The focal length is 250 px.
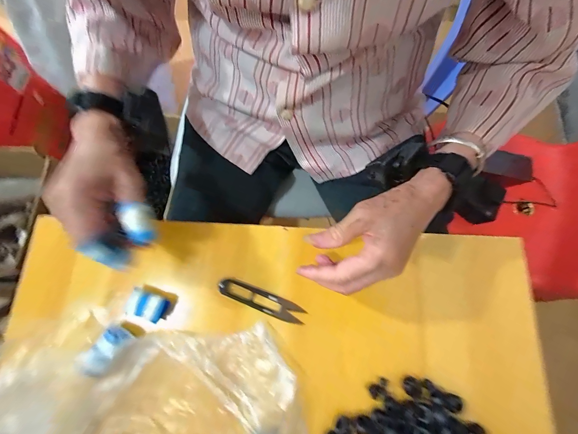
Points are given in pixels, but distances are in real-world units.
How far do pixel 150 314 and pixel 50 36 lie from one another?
668 millimetres

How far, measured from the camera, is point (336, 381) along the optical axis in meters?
0.265

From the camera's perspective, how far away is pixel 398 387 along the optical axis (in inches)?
10.30

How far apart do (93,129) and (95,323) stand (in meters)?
0.195

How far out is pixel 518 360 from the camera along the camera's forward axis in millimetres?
275

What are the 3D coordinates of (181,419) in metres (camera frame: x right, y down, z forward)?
(-0.110, 0.208, 0.253)

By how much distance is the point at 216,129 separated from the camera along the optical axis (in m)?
0.351

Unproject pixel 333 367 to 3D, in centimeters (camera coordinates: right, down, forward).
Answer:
(4.9, 16.4, 26.8)

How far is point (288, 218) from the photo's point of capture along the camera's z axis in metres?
0.434

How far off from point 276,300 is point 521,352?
284 millimetres

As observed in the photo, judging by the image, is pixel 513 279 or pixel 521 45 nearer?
pixel 521 45

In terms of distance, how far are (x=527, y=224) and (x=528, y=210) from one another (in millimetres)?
40

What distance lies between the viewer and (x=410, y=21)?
0.629ft

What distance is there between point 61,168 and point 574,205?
0.845 meters

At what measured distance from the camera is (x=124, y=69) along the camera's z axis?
26.7cm

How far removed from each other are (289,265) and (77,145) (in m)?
0.245

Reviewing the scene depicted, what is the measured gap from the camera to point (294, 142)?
1.099 feet

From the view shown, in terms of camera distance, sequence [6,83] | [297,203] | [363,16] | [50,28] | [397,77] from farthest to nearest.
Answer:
[6,83]
[50,28]
[297,203]
[397,77]
[363,16]

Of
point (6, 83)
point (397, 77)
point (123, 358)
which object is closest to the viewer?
point (123, 358)

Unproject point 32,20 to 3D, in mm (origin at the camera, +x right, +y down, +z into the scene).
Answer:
(-512, -392, 491)

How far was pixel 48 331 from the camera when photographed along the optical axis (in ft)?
0.786

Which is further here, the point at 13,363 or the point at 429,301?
the point at 429,301

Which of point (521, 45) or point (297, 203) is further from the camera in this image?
point (297, 203)
